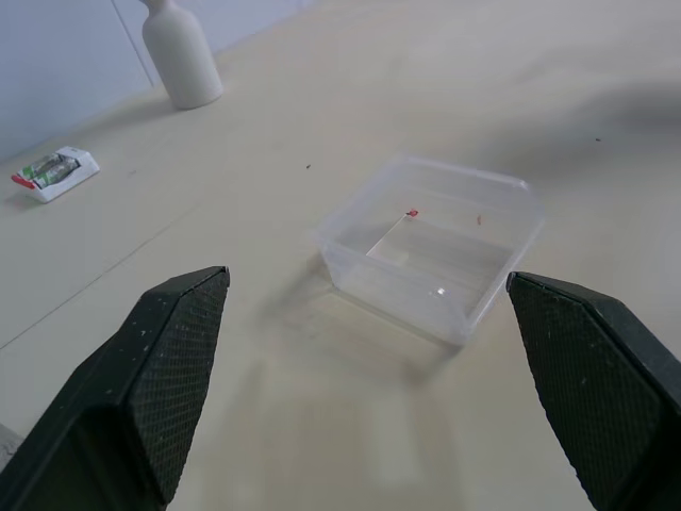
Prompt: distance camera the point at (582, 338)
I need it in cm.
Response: 7.3

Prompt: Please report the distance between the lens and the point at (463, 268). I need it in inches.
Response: 9.8

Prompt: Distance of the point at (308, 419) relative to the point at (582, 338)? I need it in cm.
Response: 15.1

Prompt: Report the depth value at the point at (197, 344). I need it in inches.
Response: 3.2

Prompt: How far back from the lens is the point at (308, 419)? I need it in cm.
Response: 19.7

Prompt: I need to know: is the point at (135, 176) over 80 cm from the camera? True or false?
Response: false

